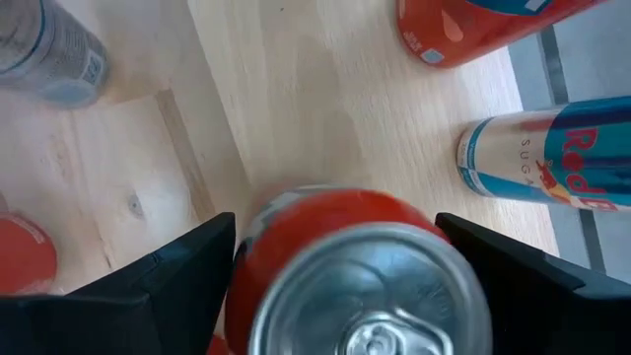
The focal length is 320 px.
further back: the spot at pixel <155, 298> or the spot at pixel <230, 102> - The spot at pixel <230, 102>.
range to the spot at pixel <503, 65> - 9 inches.
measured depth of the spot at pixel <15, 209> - 8 inches.
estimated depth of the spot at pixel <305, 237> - 3 inches.
